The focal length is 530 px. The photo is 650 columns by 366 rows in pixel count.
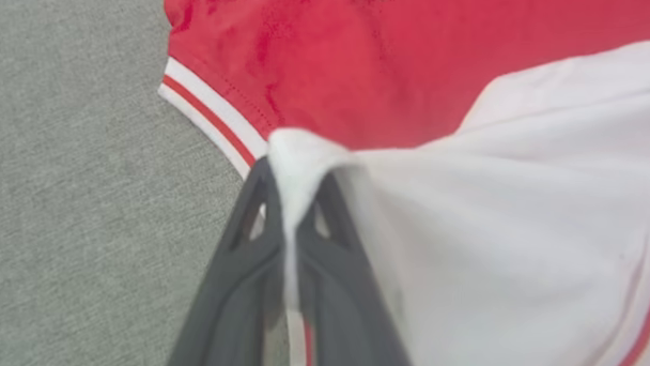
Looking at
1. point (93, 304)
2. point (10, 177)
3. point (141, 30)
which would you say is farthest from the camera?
point (141, 30)

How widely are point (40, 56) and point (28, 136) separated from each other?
0.153 ft

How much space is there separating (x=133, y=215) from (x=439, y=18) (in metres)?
0.144

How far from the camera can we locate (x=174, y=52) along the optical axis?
0.216 meters

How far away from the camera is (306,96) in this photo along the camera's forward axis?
19.8cm

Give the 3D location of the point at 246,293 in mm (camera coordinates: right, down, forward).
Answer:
(-11, 15, 72)

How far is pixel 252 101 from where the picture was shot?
0.655 ft

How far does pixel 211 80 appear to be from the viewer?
0.206 m

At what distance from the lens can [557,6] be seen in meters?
0.210

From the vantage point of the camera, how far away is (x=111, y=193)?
0.194 meters

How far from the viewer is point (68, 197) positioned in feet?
0.641

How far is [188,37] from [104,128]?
5.2 centimetres

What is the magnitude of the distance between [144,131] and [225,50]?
1.80 inches

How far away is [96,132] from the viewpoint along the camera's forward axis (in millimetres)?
208

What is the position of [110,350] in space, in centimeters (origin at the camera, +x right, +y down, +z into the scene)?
(-6.9, 5.3, 16.9)

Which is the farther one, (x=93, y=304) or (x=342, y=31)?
(x=342, y=31)

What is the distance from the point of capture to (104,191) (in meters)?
0.195

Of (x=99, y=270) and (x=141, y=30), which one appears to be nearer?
(x=99, y=270)

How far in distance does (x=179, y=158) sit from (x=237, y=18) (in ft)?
0.211

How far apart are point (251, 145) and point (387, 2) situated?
86 millimetres

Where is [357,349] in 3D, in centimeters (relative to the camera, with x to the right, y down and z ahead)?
(0.4, 2.0, 6.7)

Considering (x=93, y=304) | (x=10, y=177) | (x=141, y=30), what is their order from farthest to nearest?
(x=141, y=30) → (x=10, y=177) → (x=93, y=304)

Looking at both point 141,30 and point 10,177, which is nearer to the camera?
point 10,177
